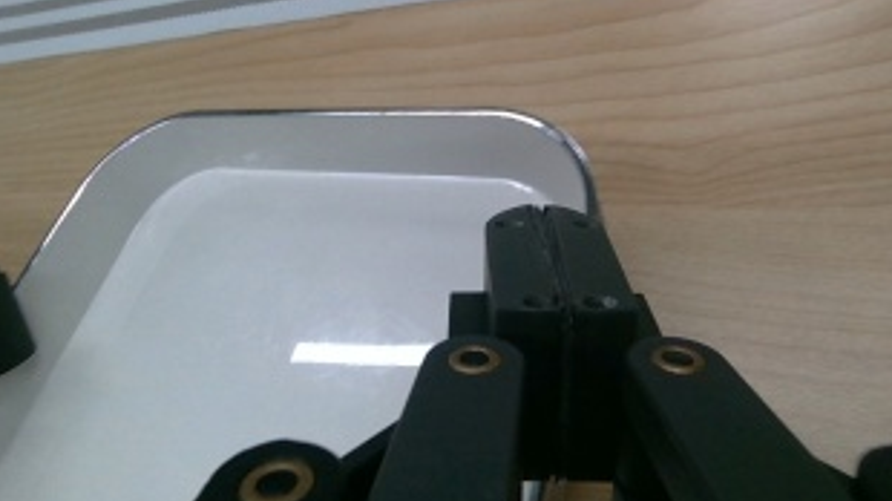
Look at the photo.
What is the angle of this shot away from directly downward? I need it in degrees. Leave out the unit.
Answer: 37
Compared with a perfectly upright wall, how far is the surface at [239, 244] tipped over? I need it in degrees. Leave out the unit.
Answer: 89
